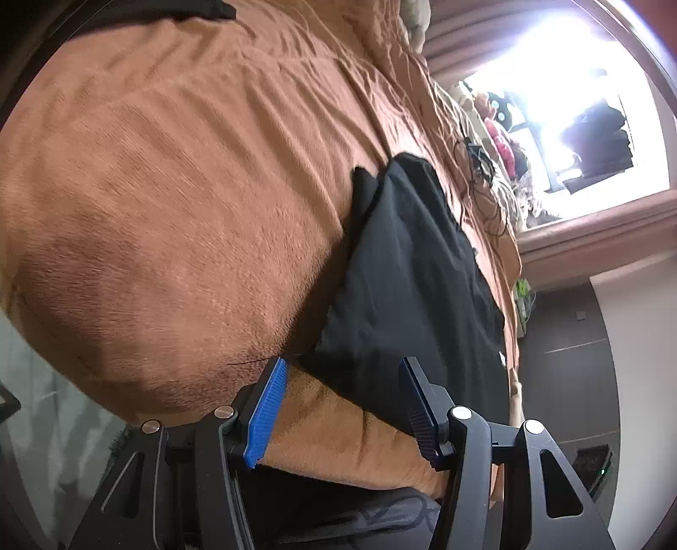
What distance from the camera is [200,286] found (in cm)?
11.0

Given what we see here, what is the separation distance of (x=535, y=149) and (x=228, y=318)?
2.83 meters

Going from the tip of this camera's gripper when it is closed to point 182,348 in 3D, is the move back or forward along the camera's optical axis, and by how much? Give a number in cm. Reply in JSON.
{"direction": "back", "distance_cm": 3.3}

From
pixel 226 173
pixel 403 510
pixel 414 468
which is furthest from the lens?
pixel 414 468

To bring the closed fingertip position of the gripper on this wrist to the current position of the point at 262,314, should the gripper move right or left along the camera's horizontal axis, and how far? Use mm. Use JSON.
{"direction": "left", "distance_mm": 40}

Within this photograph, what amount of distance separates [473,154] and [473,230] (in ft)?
0.99

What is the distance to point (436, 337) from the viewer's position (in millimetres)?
239

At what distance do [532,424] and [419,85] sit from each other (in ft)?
2.72

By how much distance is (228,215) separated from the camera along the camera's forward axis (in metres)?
0.13

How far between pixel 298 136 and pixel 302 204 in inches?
2.83

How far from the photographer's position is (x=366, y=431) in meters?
0.17

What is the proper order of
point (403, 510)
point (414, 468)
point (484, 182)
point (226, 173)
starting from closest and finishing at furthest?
point (226, 173) < point (403, 510) < point (414, 468) < point (484, 182)

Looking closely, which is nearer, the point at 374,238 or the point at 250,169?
the point at 250,169

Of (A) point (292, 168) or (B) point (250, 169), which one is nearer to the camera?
(B) point (250, 169)

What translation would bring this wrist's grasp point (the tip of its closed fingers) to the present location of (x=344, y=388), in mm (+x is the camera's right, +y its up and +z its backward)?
(3, -20, -18)

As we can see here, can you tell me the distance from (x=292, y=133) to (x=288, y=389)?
0.640ft

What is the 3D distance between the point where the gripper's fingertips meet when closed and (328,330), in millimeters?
19

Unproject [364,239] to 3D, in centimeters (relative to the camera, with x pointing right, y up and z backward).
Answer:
(1.8, 4.1, -19.1)

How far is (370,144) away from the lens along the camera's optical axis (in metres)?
0.28

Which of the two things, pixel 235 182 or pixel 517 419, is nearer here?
pixel 235 182

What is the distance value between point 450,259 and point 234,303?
0.812 ft

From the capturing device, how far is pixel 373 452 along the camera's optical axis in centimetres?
17.4

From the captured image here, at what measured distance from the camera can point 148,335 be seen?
8.7cm

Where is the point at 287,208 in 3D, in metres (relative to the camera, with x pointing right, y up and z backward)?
(-0.035, 0.058, -0.166)

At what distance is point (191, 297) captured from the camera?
0.11 m

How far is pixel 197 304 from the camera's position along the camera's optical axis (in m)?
0.11

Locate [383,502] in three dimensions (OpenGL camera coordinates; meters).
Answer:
(0.039, -0.185, -0.177)
